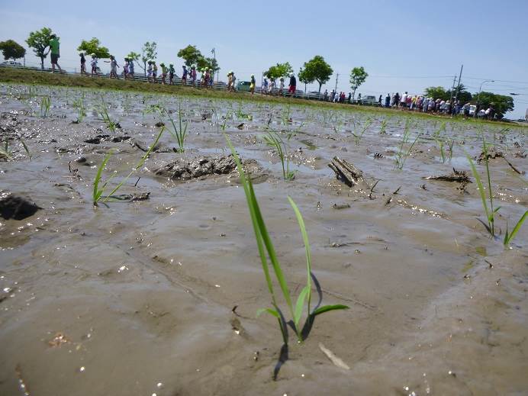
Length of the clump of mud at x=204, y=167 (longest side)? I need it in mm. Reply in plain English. It's about 211 millimeters long.
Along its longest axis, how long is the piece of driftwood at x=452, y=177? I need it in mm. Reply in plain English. That's around 95 millimeters.
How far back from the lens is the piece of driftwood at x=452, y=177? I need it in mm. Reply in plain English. The camera is 952 millimeters from the piece of driftwood at x=452, y=177.
